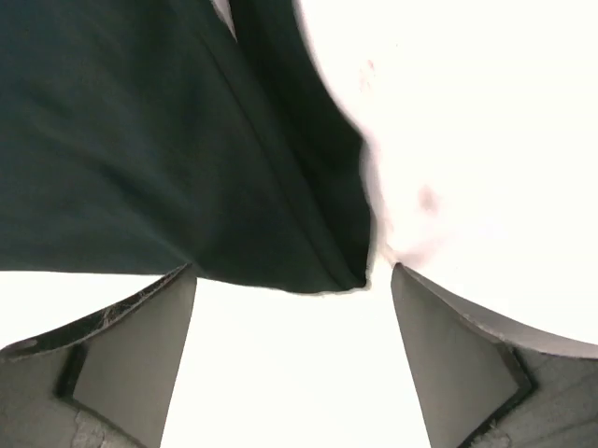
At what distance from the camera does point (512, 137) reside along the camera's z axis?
123 mm

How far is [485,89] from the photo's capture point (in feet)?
0.40

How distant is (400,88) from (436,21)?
0.075 feet

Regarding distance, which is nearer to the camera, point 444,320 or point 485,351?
point 485,351

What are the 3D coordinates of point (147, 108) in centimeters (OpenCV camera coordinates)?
(-6.4, -5.0, 15.5)

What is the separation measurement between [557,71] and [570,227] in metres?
0.05

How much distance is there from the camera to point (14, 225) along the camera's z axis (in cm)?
20.0

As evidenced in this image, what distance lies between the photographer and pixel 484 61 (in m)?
0.12

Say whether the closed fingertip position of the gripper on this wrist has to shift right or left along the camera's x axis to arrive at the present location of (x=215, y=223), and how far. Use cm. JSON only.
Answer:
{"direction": "left", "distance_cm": 3.6}

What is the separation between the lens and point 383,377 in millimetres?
175

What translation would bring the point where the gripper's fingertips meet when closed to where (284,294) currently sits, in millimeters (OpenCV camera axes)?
(-4, 13, 29)

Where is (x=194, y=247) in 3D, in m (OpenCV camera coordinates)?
(-0.049, 0.011, 0.175)

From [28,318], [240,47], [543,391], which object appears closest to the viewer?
[543,391]

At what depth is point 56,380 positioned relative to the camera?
2.52 inches

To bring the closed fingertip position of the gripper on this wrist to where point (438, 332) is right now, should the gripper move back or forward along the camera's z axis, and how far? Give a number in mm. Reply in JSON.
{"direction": "back", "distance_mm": 48}

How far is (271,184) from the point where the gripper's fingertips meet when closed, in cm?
3.9

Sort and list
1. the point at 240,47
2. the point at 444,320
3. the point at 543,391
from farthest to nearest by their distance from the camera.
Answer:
the point at 240,47 > the point at 444,320 > the point at 543,391

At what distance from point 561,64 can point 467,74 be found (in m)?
0.03

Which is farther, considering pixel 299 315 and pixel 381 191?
pixel 299 315

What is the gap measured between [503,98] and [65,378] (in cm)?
14.2

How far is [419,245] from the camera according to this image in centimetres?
14.7

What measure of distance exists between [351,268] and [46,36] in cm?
16.7

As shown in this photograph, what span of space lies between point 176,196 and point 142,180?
1.9cm

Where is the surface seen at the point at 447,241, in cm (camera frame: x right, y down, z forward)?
(5.9, 0.6, 14.3)

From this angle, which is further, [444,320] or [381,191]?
[381,191]

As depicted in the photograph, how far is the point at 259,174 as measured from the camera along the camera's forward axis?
154 mm

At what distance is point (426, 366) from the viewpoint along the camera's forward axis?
0.368ft
